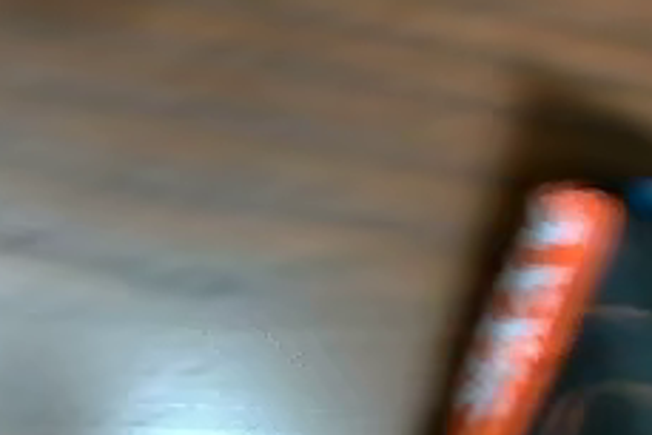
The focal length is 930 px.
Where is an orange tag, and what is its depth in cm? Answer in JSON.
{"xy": [573, 226], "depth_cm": 17.6}
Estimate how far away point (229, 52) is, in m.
0.177
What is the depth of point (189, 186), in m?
0.185
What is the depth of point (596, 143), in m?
0.201
